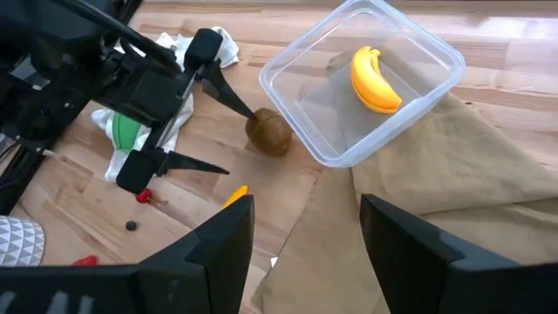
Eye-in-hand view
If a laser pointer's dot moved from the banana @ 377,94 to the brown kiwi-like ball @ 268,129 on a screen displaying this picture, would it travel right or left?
Left.
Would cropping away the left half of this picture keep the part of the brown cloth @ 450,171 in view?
Yes.
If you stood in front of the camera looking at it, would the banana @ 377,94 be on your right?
No.
